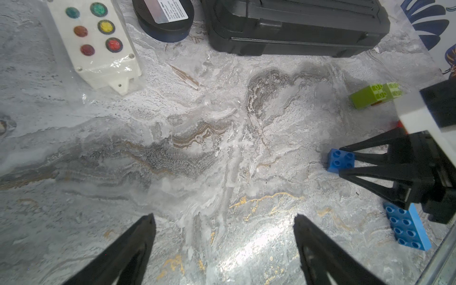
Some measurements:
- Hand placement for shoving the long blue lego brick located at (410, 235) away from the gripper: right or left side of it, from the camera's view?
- Left.
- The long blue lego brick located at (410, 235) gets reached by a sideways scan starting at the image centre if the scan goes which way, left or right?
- Right.
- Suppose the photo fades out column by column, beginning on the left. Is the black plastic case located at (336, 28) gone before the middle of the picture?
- No.
